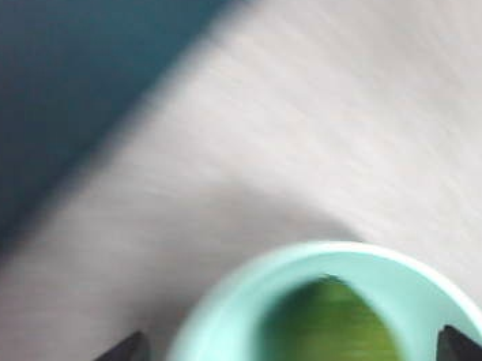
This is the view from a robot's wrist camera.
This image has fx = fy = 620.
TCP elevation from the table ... 14.5 cm
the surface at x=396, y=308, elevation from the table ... 2.7 cm
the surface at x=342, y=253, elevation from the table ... 5.2 cm
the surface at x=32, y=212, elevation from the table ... 0.0 cm
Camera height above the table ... 27.0 cm
